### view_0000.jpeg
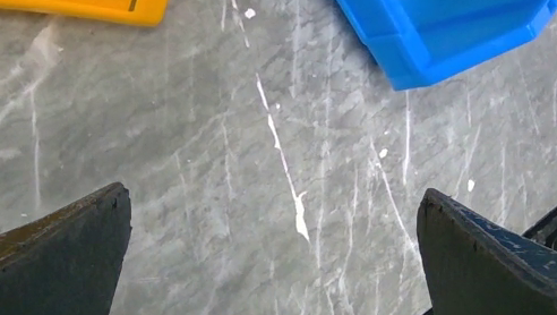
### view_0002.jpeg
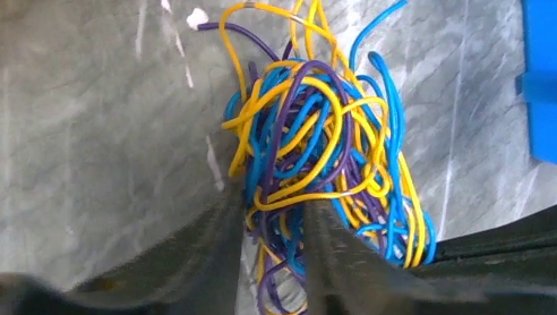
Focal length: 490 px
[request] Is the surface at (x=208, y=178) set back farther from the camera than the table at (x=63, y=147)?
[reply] Yep
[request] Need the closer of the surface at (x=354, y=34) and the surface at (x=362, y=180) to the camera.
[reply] surface at (x=362, y=180)
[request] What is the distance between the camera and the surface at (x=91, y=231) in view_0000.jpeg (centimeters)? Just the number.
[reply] 12.1
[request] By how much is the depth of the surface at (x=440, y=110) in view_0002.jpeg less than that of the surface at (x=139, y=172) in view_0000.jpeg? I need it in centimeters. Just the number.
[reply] 3.8
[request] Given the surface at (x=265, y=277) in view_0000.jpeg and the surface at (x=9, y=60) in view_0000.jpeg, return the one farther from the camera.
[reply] surface at (x=265, y=277) in view_0000.jpeg
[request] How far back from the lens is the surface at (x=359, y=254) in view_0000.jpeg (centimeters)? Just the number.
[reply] 35.3
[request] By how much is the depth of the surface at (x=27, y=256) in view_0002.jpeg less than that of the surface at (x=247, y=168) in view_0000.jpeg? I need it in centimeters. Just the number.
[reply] 16.6
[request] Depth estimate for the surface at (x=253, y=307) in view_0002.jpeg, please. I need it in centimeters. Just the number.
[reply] 18.7
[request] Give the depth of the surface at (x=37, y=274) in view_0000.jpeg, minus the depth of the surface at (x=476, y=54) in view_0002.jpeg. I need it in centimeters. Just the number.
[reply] -14.3
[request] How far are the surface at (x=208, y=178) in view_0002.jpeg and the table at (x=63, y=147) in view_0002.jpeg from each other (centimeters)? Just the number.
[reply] 4.7
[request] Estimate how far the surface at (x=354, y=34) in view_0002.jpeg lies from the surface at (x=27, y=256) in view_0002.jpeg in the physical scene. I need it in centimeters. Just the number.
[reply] 13.7
